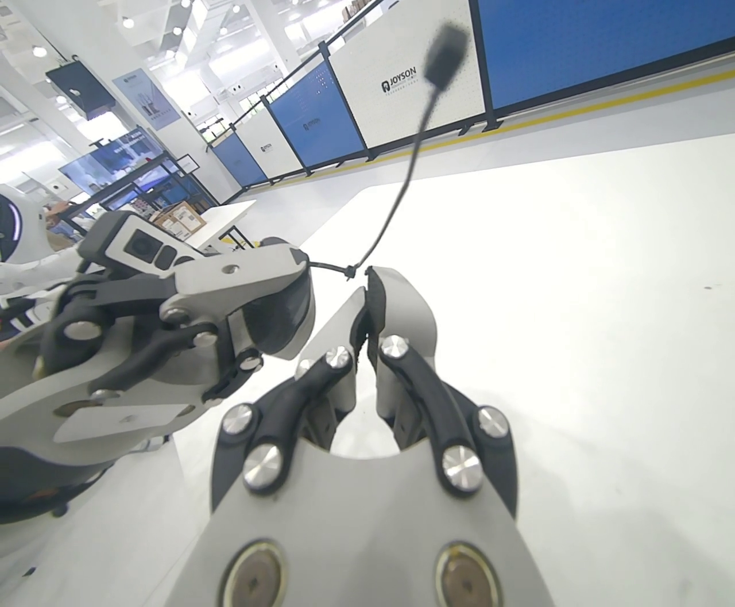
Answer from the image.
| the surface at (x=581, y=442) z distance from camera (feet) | 0.5 |
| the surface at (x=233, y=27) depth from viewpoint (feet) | 14.6 |
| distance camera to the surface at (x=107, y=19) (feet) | 9.9 |
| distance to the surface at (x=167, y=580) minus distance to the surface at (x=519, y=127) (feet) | -2.9 |
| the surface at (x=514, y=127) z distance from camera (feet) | 5.9 |
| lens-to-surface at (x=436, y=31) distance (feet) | 5.7 |
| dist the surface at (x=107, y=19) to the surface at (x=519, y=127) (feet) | 16.0 |
